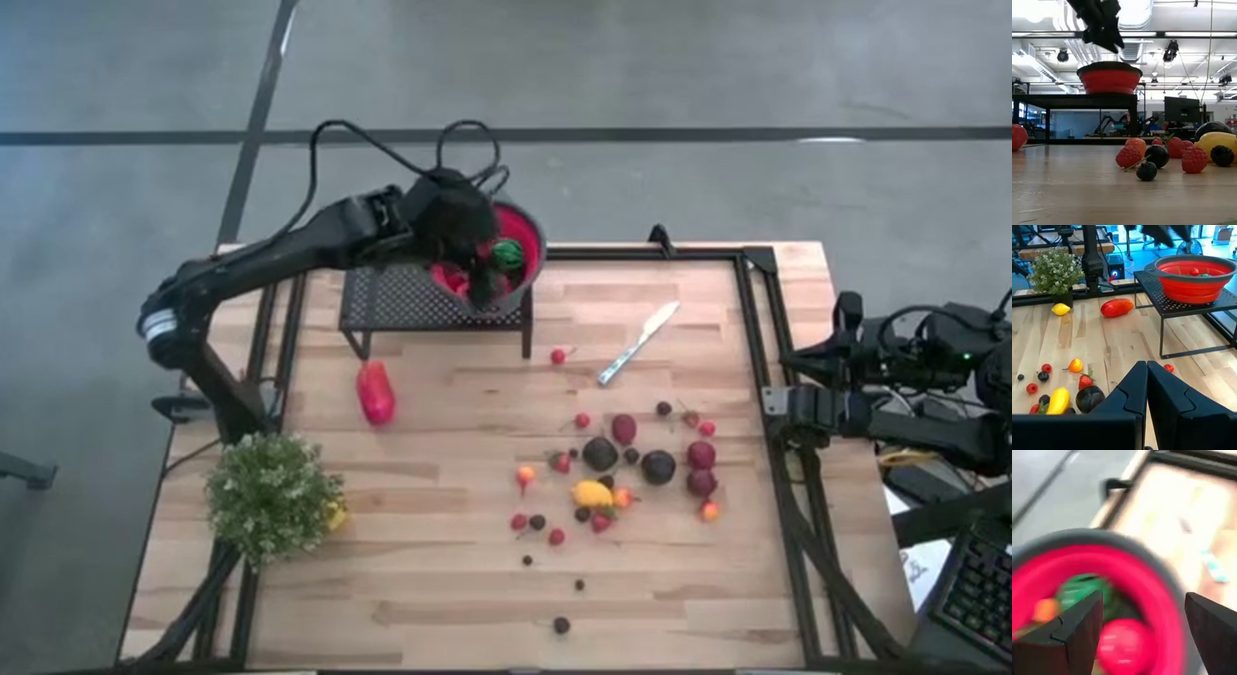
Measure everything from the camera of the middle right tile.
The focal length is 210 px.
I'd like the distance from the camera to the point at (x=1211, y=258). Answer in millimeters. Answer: 555
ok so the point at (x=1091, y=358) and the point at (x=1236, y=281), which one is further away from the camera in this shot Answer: point at (x=1236, y=281)
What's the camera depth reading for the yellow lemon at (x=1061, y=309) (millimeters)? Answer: 757
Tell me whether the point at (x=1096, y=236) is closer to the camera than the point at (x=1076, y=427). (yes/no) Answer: No
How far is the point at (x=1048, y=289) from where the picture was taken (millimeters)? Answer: 697
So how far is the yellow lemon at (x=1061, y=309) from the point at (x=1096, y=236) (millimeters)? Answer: 309
